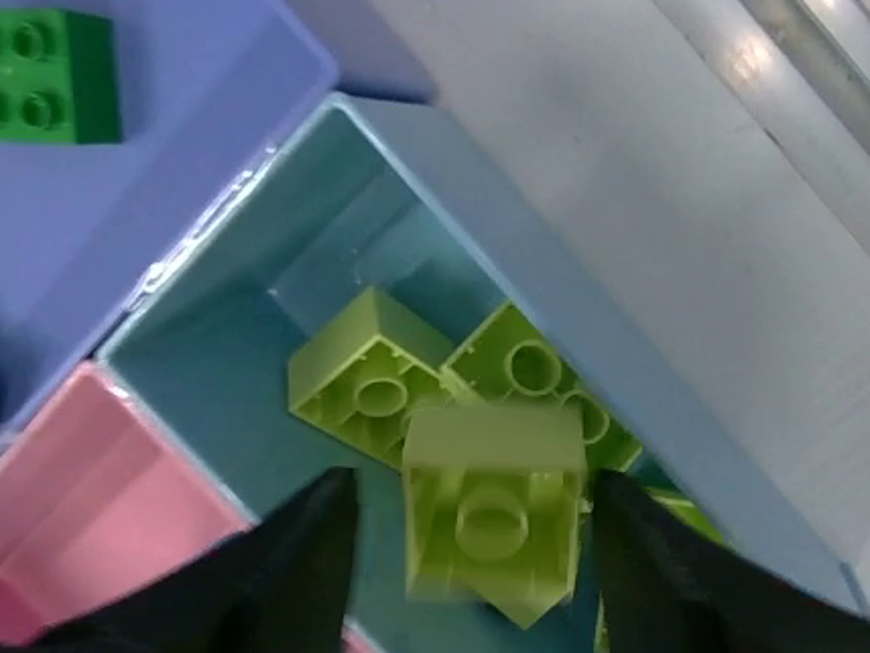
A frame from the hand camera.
If you cut the picture in two and binned the half without the part of the pink tray at (x=55, y=523), which half, left or right, did you bin? -> right
Suppose someone pokes the pink tray at (x=55, y=523) so it slides right in the picture; does it go toward the centre or away from the centre of the frame? -> toward the centre
